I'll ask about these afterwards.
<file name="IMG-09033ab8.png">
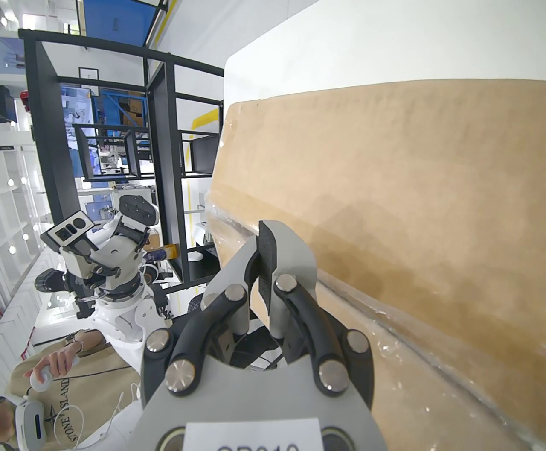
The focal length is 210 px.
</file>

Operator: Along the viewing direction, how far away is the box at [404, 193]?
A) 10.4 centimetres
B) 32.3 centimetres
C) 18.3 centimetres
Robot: A) 10.4 centimetres
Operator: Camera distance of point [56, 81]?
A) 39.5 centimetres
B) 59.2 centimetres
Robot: B) 59.2 centimetres
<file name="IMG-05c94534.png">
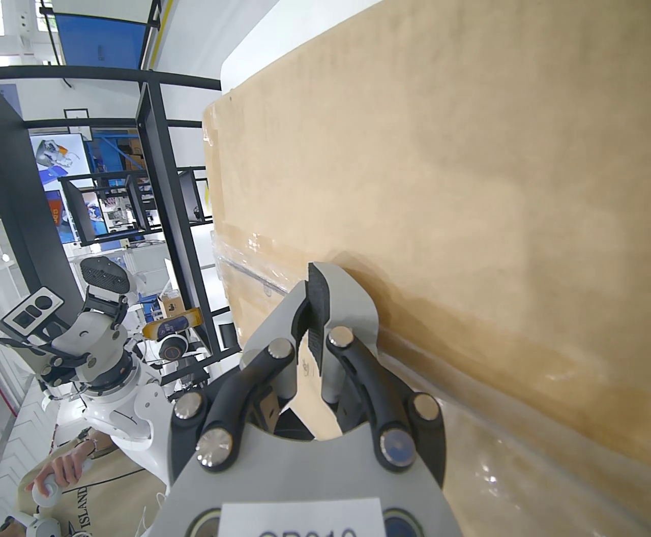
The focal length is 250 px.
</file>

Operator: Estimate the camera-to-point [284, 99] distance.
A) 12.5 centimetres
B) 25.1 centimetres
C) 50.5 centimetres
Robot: A) 12.5 centimetres
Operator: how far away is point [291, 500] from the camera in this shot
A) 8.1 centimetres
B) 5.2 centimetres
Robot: B) 5.2 centimetres
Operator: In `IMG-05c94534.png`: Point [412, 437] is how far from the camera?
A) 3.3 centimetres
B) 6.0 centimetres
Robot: B) 6.0 centimetres
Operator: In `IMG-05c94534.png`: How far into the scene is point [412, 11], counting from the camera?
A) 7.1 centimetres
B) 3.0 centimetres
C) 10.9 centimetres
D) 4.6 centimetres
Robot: A) 7.1 centimetres
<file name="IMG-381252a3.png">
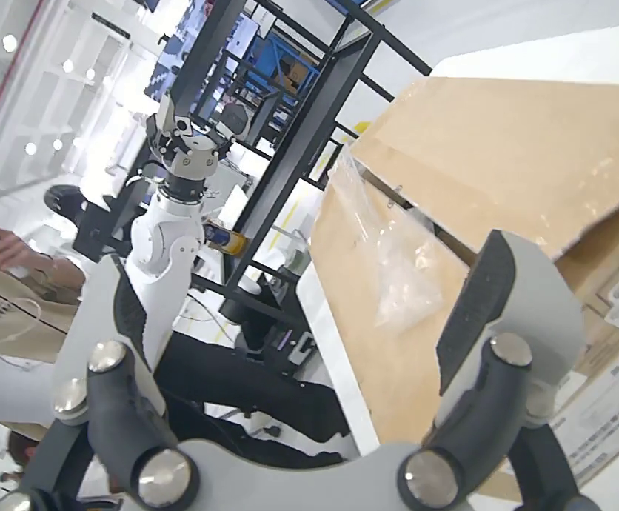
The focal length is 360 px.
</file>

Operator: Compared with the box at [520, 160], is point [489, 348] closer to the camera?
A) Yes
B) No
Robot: A) Yes
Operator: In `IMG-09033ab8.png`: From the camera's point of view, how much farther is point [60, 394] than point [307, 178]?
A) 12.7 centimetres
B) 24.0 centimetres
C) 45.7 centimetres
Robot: C) 45.7 centimetres
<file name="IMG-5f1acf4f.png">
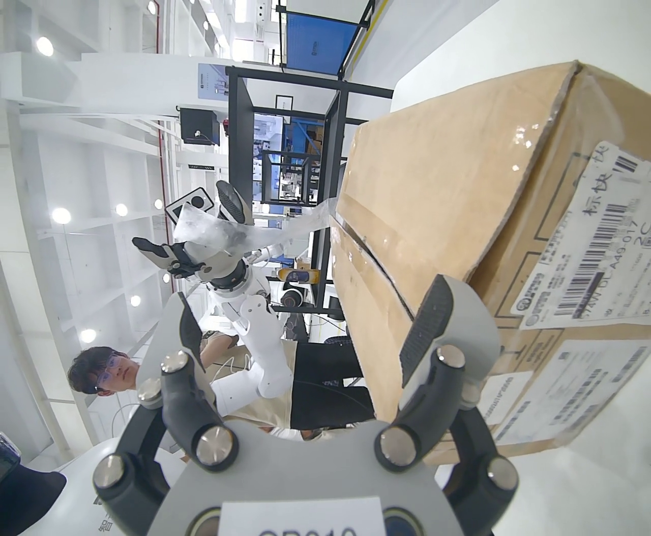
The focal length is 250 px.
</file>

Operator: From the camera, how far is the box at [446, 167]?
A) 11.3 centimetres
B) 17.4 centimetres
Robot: A) 11.3 centimetres
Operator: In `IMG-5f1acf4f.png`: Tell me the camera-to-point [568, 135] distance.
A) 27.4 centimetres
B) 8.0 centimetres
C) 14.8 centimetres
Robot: B) 8.0 centimetres
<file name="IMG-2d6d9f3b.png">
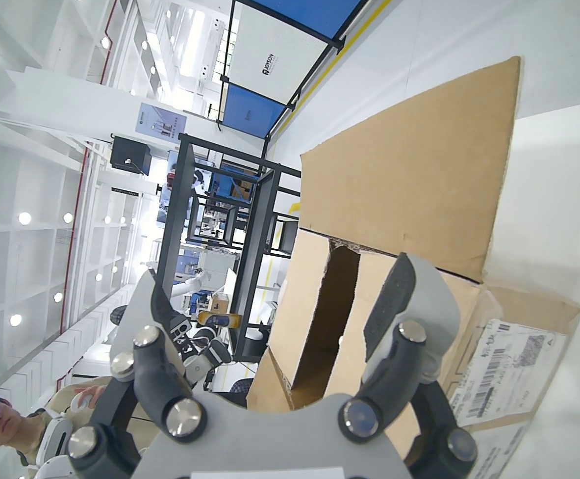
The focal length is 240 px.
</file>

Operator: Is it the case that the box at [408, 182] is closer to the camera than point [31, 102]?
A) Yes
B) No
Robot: A) Yes
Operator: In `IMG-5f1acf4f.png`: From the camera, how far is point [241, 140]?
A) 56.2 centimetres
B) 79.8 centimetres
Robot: B) 79.8 centimetres
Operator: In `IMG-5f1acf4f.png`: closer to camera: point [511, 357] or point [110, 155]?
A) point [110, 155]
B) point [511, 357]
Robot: B) point [511, 357]
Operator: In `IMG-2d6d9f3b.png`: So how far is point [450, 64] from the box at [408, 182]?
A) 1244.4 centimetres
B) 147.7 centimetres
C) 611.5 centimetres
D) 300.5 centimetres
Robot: B) 147.7 centimetres
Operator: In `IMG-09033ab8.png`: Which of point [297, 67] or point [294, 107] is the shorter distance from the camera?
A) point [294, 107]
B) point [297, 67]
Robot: A) point [294, 107]
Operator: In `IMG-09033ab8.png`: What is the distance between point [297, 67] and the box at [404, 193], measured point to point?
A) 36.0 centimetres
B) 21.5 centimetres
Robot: A) 36.0 centimetres
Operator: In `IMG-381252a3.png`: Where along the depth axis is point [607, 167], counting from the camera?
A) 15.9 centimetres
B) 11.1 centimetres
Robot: A) 15.9 centimetres
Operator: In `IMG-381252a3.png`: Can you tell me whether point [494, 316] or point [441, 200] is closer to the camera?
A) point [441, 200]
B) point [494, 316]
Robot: B) point [494, 316]
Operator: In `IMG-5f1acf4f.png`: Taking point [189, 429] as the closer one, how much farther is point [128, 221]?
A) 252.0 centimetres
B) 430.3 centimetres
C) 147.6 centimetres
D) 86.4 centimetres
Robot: B) 430.3 centimetres
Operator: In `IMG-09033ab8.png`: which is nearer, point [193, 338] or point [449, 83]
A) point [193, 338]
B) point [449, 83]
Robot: A) point [193, 338]
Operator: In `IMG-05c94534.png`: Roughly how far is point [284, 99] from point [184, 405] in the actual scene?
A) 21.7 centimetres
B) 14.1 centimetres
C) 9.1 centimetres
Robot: B) 14.1 centimetres
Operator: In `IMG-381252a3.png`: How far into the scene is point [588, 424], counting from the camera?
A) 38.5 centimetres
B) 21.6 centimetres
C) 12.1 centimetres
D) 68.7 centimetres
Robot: B) 21.6 centimetres
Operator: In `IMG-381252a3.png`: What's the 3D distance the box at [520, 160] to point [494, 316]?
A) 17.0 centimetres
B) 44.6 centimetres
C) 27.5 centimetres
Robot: A) 17.0 centimetres
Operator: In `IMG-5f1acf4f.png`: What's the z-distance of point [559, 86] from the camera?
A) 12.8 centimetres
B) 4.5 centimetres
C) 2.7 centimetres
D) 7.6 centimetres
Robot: D) 7.6 centimetres
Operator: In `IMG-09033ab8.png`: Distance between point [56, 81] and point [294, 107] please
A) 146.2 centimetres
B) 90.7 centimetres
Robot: B) 90.7 centimetres
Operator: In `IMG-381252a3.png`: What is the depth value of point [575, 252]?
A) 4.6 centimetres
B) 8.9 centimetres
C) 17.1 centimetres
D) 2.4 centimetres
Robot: C) 17.1 centimetres
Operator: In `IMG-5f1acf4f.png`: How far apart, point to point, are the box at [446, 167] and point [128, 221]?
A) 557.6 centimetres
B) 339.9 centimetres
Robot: A) 557.6 centimetres
